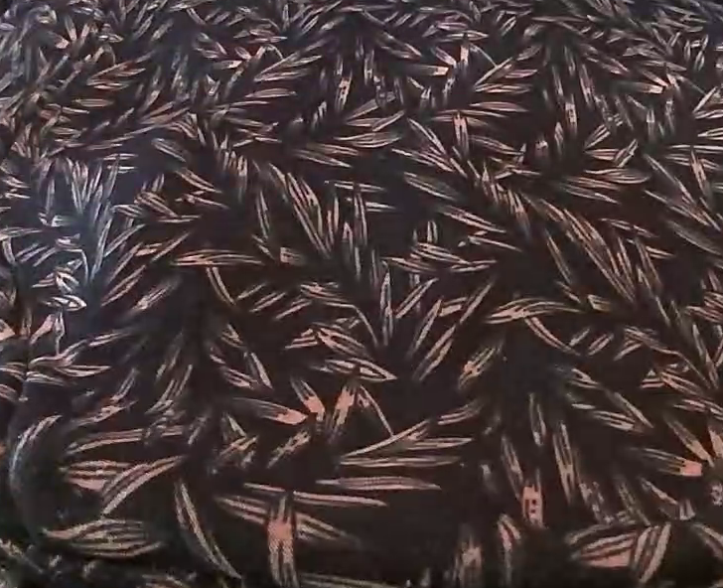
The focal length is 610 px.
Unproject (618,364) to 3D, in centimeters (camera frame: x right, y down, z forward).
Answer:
(4.4, 1.2, 9.8)

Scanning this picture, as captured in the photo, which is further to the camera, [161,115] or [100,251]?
[161,115]

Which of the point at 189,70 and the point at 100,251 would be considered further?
the point at 189,70

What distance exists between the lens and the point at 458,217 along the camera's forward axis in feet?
0.40

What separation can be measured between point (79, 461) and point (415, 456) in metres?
0.05

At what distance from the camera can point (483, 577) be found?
0.07m

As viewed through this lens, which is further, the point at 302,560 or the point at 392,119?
the point at 392,119

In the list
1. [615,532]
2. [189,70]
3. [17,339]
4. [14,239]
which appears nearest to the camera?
[615,532]

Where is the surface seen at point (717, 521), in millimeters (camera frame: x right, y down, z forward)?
(52, 35, 75)

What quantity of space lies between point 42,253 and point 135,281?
0.03 meters

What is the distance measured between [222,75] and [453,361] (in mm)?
113

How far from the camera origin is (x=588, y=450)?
87 millimetres

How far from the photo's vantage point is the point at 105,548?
0.08 metres

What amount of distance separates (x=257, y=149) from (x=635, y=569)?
11.8cm

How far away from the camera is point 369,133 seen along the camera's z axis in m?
0.14

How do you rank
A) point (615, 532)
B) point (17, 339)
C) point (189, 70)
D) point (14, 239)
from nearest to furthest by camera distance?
1. point (615, 532)
2. point (17, 339)
3. point (14, 239)
4. point (189, 70)

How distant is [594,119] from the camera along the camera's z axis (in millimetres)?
141

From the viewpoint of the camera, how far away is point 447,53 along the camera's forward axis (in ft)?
0.53

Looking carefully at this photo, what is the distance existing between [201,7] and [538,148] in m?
0.13

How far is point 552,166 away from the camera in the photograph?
0.13 m

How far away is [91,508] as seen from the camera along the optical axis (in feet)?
0.27

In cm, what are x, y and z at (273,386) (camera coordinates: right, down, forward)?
(-1.5, 1.5, 10.0)

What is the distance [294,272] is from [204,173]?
4.0 centimetres
